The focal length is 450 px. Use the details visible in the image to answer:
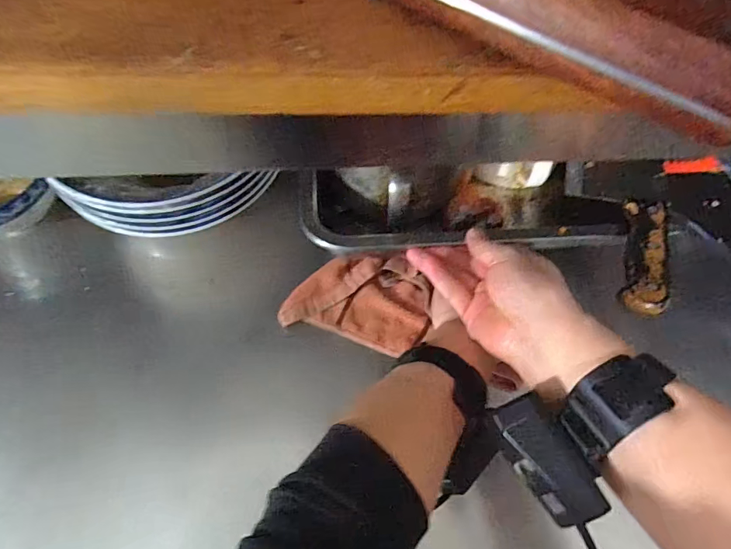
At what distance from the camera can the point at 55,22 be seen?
0.130 m

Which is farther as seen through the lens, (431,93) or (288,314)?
(288,314)

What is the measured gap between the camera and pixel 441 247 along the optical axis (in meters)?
0.363

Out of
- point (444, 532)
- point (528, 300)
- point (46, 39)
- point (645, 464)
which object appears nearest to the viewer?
point (46, 39)

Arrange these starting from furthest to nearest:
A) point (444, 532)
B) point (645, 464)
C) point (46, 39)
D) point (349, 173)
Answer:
point (444, 532) → point (349, 173) → point (645, 464) → point (46, 39)

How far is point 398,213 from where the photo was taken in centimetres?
37.4

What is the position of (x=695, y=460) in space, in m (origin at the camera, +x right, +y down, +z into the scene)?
(0.156, 0.088, 0.204)

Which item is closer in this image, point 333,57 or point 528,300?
point 333,57

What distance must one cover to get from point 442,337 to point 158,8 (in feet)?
0.965

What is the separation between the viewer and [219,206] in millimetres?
386

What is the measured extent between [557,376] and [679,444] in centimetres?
6.8

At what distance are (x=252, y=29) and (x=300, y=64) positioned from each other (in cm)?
2.0

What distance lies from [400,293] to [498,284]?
0.473 feet

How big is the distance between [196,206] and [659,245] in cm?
36.4

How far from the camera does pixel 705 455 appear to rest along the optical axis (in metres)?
0.204

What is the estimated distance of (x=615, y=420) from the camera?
0.230 meters

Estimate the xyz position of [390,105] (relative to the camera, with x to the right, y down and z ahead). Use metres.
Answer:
(0.008, -0.050, 0.139)

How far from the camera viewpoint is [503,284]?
299mm

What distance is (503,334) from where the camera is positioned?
0.295 metres

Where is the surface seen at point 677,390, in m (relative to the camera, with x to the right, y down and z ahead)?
(0.163, 0.061, 0.229)

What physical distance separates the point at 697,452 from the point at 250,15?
0.849 ft

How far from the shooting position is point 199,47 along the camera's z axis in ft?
0.427
